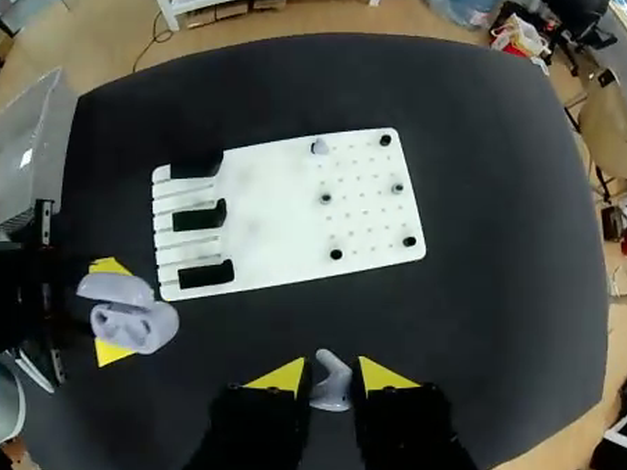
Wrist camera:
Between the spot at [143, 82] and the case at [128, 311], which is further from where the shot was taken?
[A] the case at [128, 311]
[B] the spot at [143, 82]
B
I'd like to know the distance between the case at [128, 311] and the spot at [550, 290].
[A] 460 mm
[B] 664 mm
A
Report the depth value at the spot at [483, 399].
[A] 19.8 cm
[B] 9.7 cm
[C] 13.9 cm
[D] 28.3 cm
D
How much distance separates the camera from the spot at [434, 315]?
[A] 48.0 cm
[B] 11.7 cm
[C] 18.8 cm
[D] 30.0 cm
D
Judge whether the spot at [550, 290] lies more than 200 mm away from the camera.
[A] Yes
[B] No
A
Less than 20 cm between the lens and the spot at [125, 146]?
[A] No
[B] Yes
A
